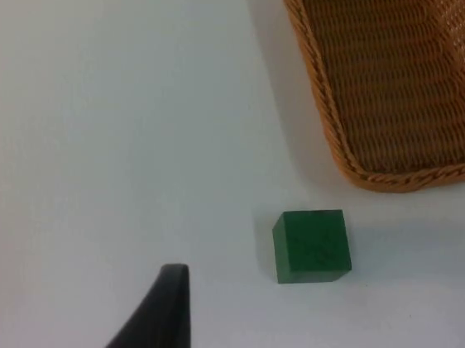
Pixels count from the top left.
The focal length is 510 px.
I'm about to grab the green cube at (312, 245). How wide is it? Answer in a sentence. Answer: The width across the green cube at (312, 245) works out to 6.4 centimeters.
How far does the camera sit from the green cube at (312, 245)? Answer in a sentence. Answer: The green cube at (312, 245) lies at roughly 39.2 centimeters from the camera.
How far apart are the green cube at (312, 245) and the brown wicker basket at (333, 134) in real space, point to point? Answer in a sentence. Answer: Going straight from the green cube at (312, 245) to the brown wicker basket at (333, 134) covers 9.4 centimeters.
